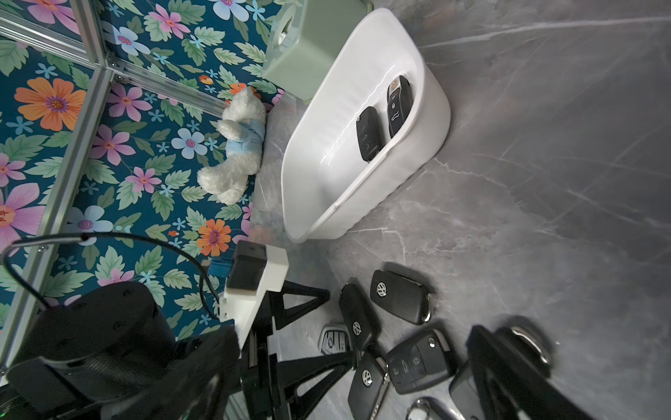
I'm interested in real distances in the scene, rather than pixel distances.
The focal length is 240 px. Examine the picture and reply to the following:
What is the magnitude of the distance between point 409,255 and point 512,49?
0.594 feet

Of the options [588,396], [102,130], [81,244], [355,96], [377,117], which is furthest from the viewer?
[102,130]

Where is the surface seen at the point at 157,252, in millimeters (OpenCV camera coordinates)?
(-510, 121, 636)

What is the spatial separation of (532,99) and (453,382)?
0.196 meters

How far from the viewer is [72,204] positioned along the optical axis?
21.74 inches

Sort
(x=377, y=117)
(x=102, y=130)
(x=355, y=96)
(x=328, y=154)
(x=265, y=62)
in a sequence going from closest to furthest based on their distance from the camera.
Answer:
(x=377, y=117) → (x=355, y=96) → (x=328, y=154) → (x=265, y=62) → (x=102, y=130)

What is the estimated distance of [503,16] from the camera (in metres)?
0.197

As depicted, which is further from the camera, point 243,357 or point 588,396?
point 243,357

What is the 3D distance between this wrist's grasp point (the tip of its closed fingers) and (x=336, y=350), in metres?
0.217

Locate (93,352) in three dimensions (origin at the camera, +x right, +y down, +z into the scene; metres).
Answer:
(-0.148, 0.081, 0.138)

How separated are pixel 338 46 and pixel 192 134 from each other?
609 millimetres

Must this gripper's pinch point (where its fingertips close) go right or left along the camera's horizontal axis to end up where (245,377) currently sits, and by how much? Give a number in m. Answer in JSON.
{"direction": "left", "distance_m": 0.082}

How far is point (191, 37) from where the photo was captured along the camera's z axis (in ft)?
1.794

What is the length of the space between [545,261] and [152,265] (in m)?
0.808

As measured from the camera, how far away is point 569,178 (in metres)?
0.147

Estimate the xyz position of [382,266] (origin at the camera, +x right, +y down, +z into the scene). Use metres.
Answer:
(0.041, 0.063, 0.256)

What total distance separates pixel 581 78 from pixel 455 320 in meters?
0.177

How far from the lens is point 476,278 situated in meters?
0.181

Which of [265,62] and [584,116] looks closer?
[584,116]

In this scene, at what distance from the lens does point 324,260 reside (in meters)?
0.342

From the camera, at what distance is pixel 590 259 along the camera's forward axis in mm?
134

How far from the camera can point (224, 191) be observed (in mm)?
618

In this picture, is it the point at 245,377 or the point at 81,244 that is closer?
the point at 245,377

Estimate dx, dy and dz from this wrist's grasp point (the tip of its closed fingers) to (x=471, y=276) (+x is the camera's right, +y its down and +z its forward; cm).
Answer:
(9.8, 0.2, 8.9)

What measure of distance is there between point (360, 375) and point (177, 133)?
2.578 ft

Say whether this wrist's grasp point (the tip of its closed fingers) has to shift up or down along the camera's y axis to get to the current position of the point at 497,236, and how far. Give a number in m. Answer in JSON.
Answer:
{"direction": "up", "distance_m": 0.029}

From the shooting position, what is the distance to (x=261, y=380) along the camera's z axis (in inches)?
7.76
